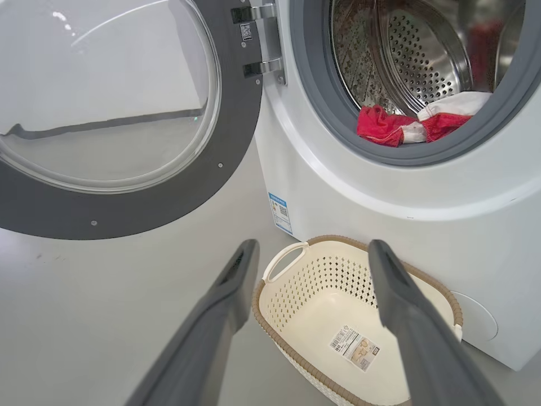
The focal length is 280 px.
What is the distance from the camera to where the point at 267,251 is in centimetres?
69.4

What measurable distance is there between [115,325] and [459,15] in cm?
94.5

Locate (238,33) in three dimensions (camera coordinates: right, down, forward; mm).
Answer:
(-47, -249, 409)

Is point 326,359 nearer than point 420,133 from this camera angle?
No

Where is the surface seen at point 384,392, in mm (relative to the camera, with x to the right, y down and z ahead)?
(176, 296, 408)

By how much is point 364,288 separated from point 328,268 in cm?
8.0

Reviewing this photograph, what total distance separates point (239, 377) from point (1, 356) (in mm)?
515

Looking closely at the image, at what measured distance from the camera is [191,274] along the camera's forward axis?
69.2cm

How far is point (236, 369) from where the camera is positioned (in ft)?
1.616

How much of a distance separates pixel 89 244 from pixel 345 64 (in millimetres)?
840

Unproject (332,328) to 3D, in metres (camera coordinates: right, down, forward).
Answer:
(0.118, 0.237, 0.512)

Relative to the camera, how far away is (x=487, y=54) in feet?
1.567

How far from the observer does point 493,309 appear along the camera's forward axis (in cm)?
34.8

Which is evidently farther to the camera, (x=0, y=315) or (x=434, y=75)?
(x=0, y=315)

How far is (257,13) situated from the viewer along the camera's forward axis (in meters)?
0.411

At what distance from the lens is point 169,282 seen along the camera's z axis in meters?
0.690

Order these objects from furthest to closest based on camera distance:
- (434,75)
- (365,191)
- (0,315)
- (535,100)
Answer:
(0,315) > (434,75) > (365,191) > (535,100)

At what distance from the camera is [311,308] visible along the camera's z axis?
557mm

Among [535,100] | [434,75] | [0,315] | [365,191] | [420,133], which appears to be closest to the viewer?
[535,100]

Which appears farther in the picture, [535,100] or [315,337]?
[315,337]

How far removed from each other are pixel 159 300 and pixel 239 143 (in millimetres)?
406

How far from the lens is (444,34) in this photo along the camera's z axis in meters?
0.521

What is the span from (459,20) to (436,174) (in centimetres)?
38.9
